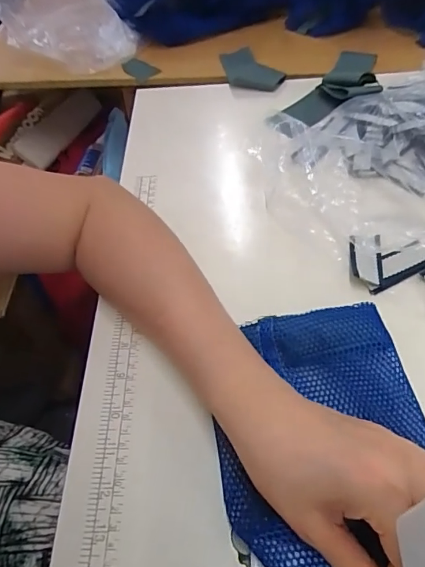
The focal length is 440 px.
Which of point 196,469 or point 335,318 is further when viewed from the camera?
point 335,318

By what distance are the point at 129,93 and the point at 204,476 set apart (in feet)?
1.650

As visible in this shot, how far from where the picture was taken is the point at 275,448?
9.05 inches

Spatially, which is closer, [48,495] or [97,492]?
[97,492]

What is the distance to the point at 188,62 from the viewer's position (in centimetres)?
60.7

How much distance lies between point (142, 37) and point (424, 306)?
544 millimetres

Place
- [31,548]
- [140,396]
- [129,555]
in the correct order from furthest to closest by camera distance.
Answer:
[31,548], [140,396], [129,555]

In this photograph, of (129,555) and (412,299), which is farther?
(412,299)

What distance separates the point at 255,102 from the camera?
0.549m

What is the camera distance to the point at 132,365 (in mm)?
341

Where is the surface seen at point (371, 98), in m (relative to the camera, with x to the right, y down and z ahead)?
(0.176, -0.204, 0.485)

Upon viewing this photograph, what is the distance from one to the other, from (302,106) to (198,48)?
8.04 inches

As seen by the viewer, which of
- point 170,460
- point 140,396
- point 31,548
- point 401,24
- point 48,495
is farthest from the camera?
point 401,24

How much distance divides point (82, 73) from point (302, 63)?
292 mm

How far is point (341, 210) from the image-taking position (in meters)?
0.405

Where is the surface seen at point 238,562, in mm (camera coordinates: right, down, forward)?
(15, 167, 258)

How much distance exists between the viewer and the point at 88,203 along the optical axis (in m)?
0.334

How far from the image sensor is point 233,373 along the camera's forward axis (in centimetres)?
26.1

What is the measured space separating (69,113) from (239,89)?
39.7 centimetres

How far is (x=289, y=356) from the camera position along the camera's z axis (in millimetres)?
319

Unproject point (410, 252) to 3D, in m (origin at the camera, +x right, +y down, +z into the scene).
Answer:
(0.169, -0.026, 0.368)

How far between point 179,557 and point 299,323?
171mm

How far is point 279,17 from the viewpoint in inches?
26.21
